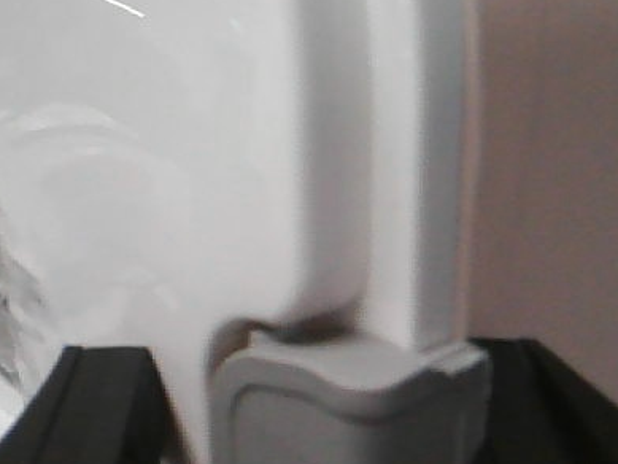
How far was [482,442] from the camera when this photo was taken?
0.304 ft

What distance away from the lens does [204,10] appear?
0.298ft

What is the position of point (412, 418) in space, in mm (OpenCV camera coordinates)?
(11, 20, 88)

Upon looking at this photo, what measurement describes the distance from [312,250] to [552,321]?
0.150 feet

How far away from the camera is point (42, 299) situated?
147 mm

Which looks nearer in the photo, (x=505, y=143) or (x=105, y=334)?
(x=505, y=143)

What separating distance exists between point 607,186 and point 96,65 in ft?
0.251

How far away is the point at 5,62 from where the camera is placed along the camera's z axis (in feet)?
0.387

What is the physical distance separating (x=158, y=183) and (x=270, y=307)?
0.026 metres

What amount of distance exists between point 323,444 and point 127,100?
2.05 inches

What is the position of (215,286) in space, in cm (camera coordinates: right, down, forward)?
(-1.2, 0.7, 10.2)

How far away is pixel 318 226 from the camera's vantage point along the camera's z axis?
91mm

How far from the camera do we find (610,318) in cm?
13.1

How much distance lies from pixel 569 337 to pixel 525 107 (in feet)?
0.142

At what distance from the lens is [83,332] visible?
0.124 metres

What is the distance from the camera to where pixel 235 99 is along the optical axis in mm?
92

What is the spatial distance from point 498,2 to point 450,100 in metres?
0.013

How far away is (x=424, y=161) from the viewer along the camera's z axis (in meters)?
0.089

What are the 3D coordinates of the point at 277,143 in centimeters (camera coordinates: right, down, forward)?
(-0.4, -1.0, 9.0)

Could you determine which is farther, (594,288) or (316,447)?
(594,288)
